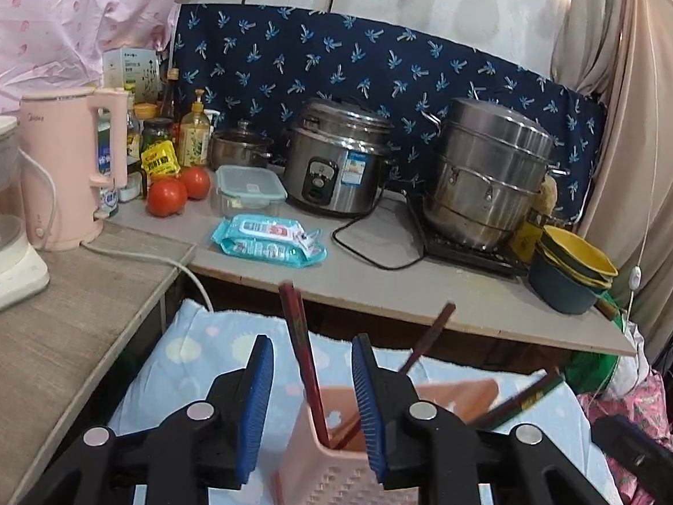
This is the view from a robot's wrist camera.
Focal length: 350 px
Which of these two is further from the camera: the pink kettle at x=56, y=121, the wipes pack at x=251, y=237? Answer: the wipes pack
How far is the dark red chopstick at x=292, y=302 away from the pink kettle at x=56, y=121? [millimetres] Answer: 434 millimetres
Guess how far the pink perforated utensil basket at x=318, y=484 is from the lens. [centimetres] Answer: 21.8 centimetres
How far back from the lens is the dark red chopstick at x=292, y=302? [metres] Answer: 0.198 metres
